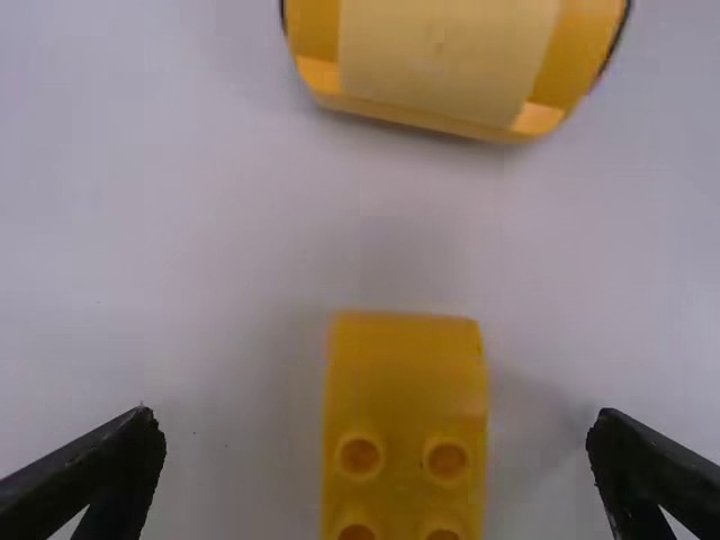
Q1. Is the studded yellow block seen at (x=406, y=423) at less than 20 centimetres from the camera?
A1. yes

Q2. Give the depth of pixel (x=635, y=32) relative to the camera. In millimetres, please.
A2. 99 millimetres.

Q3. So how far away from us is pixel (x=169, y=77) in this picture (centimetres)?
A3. Somewhere near 10.3 centimetres.

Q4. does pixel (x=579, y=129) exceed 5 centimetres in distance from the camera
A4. yes

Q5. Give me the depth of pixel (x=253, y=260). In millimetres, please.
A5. It's 105 millimetres away.

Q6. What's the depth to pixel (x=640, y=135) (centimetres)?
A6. Roughly 10.0 centimetres.

